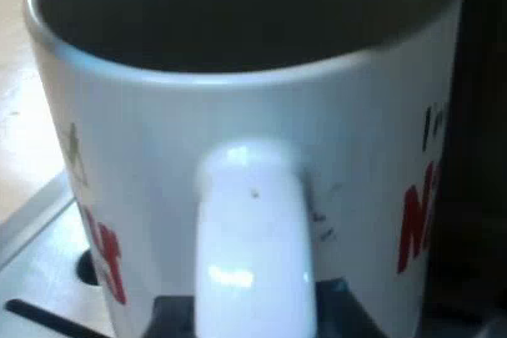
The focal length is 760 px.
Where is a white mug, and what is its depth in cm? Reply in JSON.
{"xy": [251, 156], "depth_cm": 12.2}
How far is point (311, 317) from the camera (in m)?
0.10
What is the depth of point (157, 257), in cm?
13.9
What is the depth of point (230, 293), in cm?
9.9
